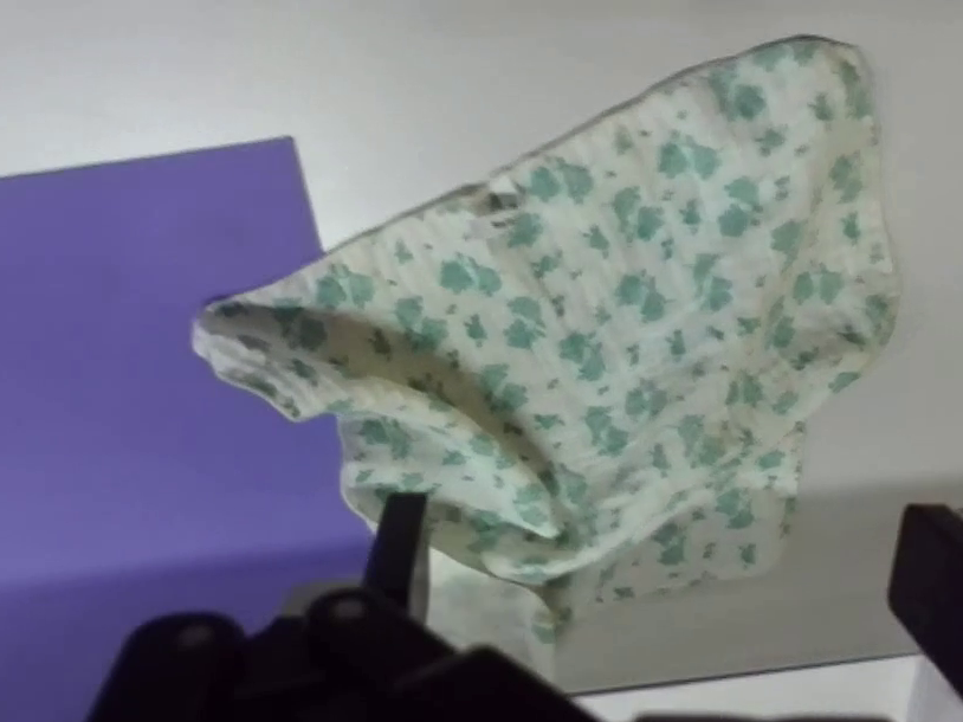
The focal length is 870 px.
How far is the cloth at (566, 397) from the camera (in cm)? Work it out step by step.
Actual size: about 27.5 cm
Edge pixels: (349, 505), (889, 238)
Apparent size = sqrt((889 - 349)^2 + (505 - 238)^2) = 602 px
Depth = focal length * actual size / apparent size = 870 * 27.5 / 602 = 39.7 cm
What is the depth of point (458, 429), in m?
0.376
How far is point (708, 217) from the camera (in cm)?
37.9
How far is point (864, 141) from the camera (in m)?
0.368
